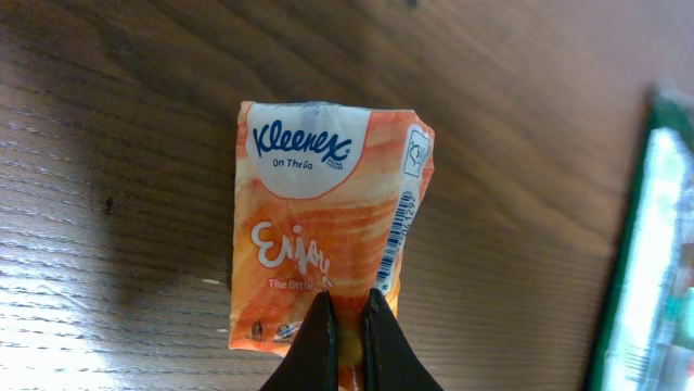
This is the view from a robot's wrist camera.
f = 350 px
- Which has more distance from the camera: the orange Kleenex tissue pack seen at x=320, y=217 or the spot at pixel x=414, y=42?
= spot at pixel x=414, y=42
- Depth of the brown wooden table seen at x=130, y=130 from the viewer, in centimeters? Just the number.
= 10.3
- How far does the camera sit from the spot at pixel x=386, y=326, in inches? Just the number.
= 2.8
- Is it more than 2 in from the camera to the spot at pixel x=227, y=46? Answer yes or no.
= Yes
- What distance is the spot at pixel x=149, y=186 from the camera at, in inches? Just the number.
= 4.2
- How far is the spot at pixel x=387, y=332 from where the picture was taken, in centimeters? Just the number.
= 7.0
